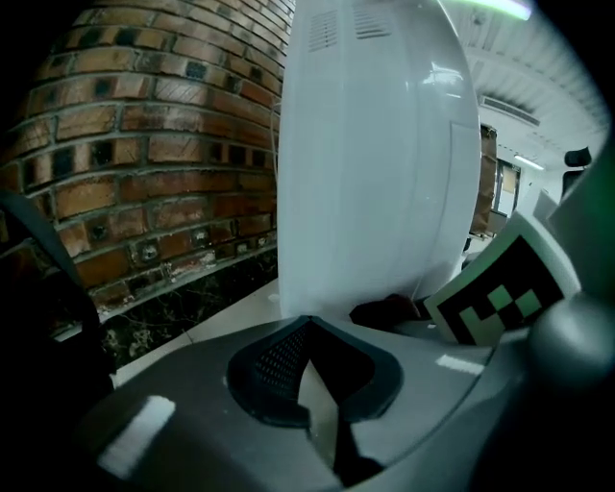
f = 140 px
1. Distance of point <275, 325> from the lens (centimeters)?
9.0 centimeters
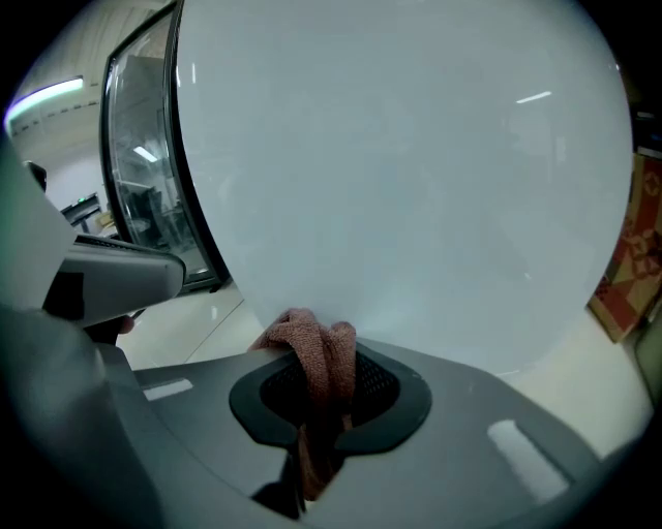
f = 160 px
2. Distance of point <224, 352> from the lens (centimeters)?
22.4 centimeters
